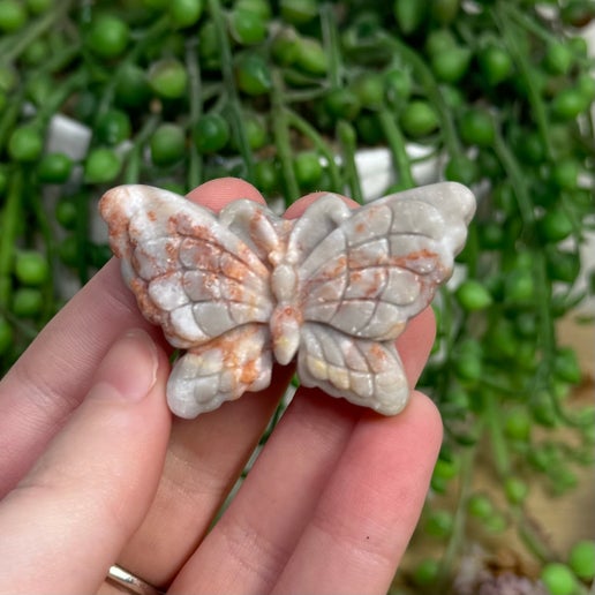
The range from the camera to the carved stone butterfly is 18.7 cm.
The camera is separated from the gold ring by 20.7 cm.
